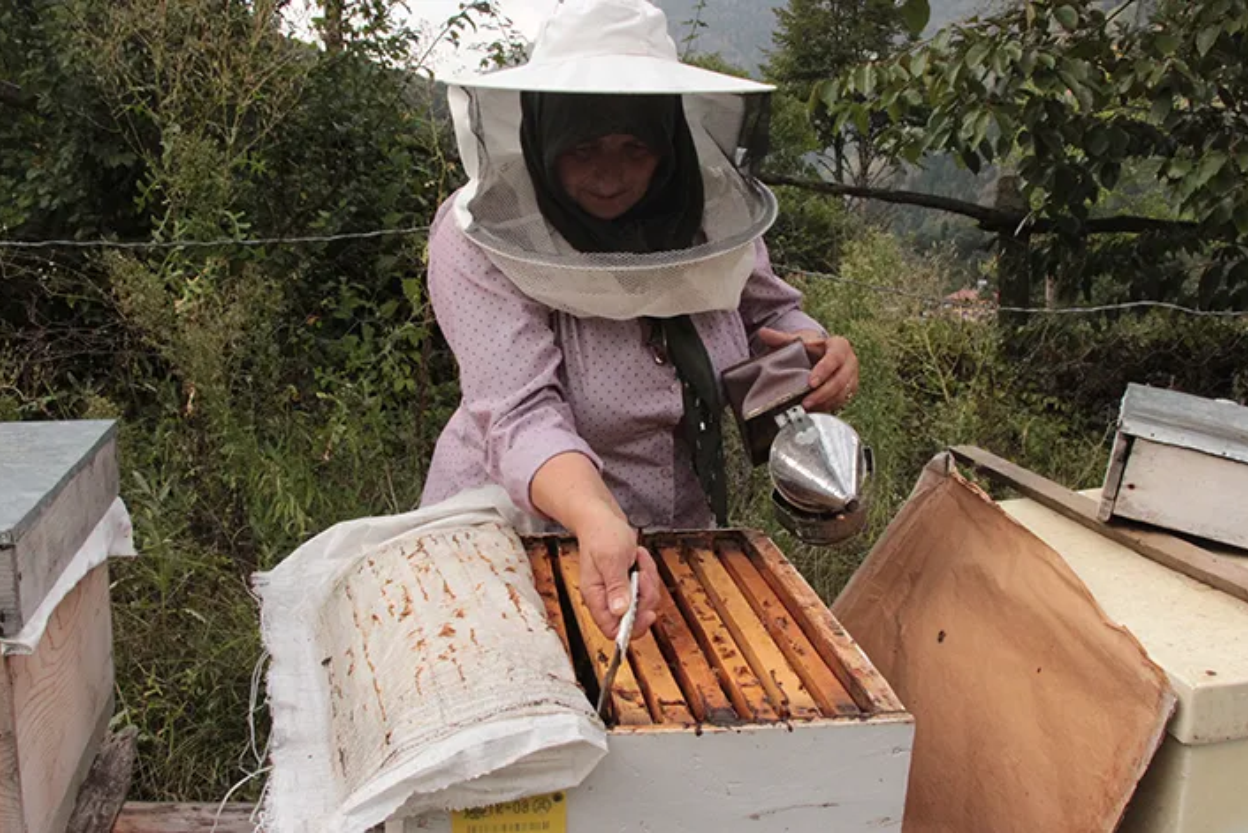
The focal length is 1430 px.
How far does the camera sit from the shirt sleeve at pixel [502, 361], in metres?
=> The depth is 1.74 m.
Give me the range from the camera to the black headscarf at pixel [637, 234]. Give it in metres.
=> Maybe 1.82 m.
